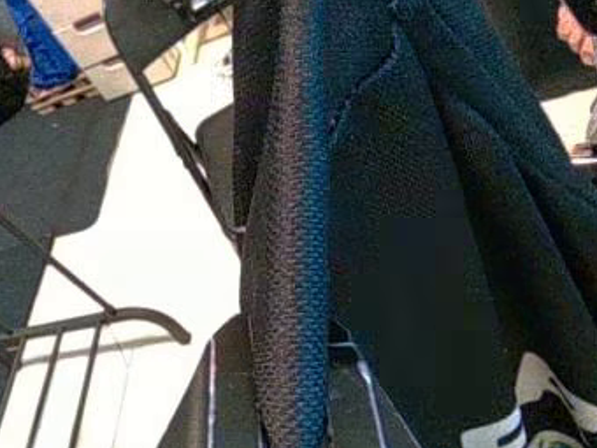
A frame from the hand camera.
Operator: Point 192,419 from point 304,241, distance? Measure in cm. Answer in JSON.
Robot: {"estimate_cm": 2.3}
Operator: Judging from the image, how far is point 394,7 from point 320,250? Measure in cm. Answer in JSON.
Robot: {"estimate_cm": 7.4}
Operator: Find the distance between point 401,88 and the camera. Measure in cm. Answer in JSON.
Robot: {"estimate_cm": 14.2}
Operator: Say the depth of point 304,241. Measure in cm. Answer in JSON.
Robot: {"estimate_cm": 8.1}
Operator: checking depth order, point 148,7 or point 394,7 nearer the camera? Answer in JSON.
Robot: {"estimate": "point 394,7"}
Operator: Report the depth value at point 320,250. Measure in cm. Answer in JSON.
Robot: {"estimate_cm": 8.1}
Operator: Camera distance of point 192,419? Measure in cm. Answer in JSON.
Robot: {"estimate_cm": 7.4}
